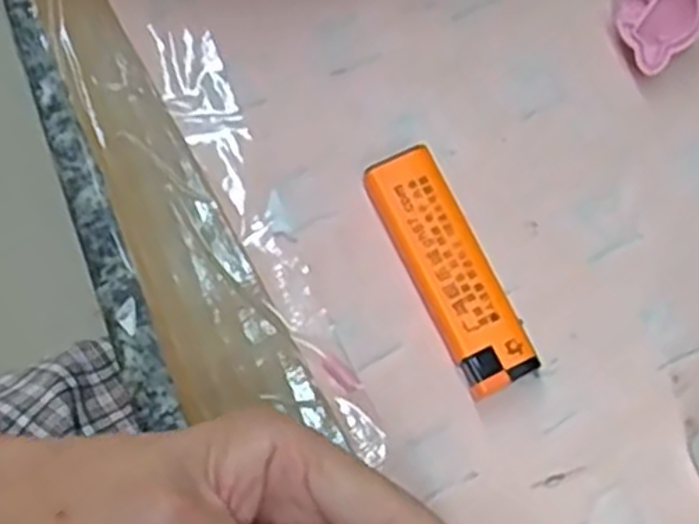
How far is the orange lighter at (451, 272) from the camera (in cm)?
28.5
